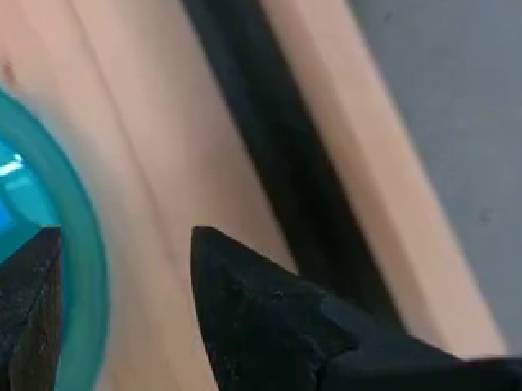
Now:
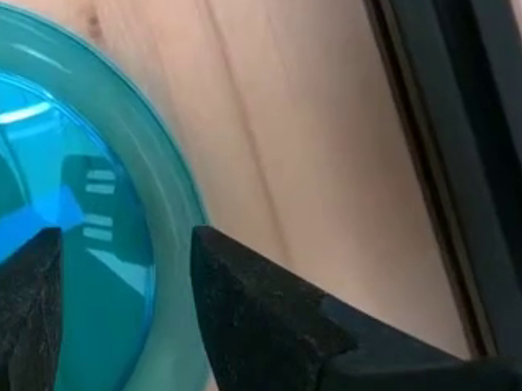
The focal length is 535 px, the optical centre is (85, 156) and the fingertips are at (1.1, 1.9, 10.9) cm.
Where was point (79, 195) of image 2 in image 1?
[10, 209]
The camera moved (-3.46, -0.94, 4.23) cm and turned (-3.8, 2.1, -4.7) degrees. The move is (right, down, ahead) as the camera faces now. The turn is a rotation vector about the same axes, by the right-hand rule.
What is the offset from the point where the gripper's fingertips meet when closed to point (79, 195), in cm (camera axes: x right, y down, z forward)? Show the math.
Same point in image 1: (10, 209)
Lens distortion: small
With the camera's turn undone = (10, 209) rotated by (3.8, -2.1, 4.7) degrees = (-12, 166)
Parallax in x = -12 - 79 = -91 px
Pixels from centre = -12 - 85 = -97 px
Depth = (focal length * move right - pixels from centre * move ahead) / parallax = (535 * (-3.46) - (-97) * 4.23) / (-91) = (-1851.1 - (-410.31)) / (-91) = -1440.79 / (-91) = 15.8 cm
Right of the camera = (x - centre x) * depth / focal length = (79 - 85) * 15.8 / 535 = -0.2 cm
Down from the camera = (y - centre y) * depth / focal length = (195 - 156) * 15.8 / 535 = 1.2 cm
Offset = (right, down, depth) - fingertips = (-0.2, 1.2, 15.8) - (1.1, 1.9, 10.9) = (-1.3, -0.7, 4.9) cm
Between the fingers? no
